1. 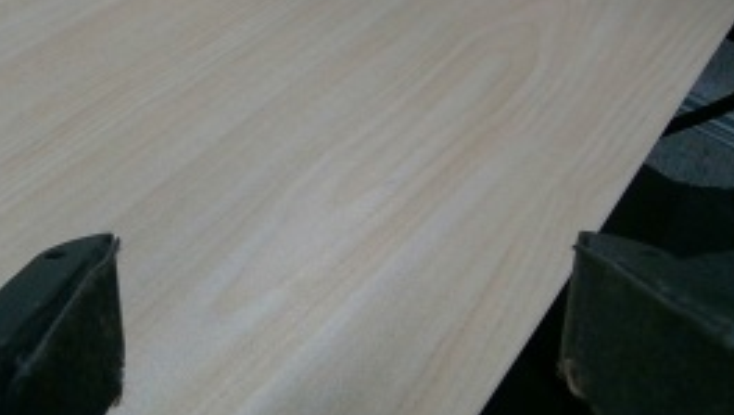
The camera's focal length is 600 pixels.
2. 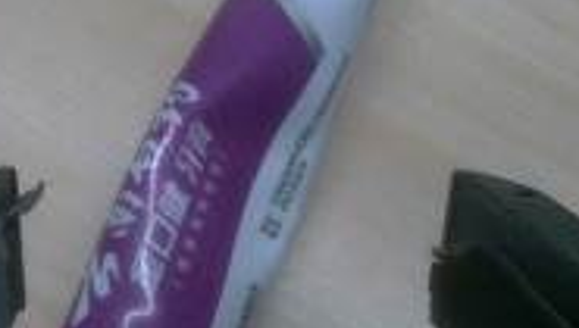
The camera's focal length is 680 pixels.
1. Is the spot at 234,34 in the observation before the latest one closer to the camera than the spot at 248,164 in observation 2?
Nope.
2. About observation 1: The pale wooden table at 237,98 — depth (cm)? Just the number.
20.4
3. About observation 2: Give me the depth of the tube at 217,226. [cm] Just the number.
13.2
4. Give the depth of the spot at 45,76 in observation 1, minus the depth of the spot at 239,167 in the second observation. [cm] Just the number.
5.6
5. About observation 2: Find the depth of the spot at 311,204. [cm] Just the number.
16.2
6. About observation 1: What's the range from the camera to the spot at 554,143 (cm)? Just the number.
21.5
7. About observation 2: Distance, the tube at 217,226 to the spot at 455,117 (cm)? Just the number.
7.4
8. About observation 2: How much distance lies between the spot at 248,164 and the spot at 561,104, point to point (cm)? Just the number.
8.5
